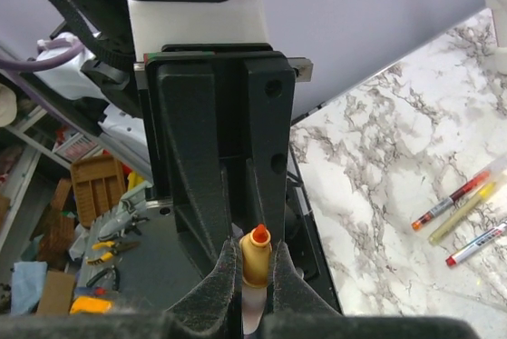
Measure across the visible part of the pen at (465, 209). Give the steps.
Physical size: about 11.4 cm
Opposite edges: (430, 241), (500, 179)
Size in the image = sqrt((500 - 430)^2 + (241 - 179)^2) = 94 px
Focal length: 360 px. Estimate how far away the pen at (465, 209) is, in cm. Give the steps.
Depth = focal length * physical size / size in the image = 360 * 11.4 / 94 = 43.7 cm
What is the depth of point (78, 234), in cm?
208.4
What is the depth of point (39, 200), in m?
2.54
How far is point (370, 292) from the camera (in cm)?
44.6
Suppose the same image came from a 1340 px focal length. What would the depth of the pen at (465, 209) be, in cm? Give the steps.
Depth = focal length * physical size / size in the image = 1340 * 11.4 / 94 = 162.5 cm
